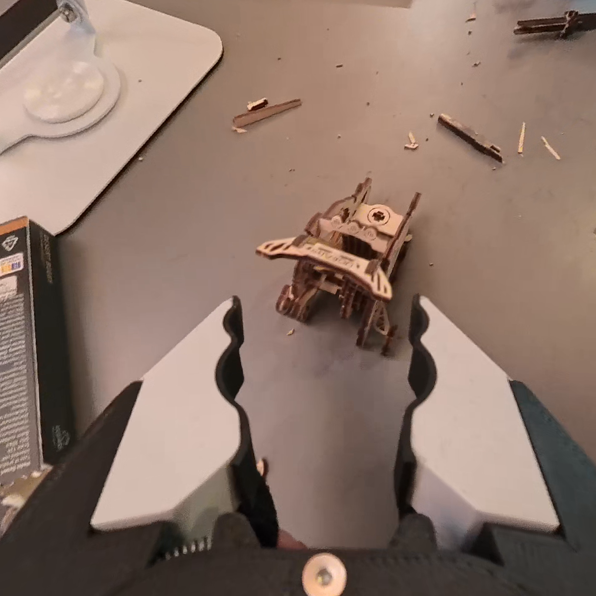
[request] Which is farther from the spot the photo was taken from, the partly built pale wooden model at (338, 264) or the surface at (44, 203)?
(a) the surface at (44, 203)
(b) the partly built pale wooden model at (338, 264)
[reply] a
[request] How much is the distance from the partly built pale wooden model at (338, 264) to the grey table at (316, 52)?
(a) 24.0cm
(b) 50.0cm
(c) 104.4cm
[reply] a
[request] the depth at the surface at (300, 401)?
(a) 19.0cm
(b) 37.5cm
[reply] a
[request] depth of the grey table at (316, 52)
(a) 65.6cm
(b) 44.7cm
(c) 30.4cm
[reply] c
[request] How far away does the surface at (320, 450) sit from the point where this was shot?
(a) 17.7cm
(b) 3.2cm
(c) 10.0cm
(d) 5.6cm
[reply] a
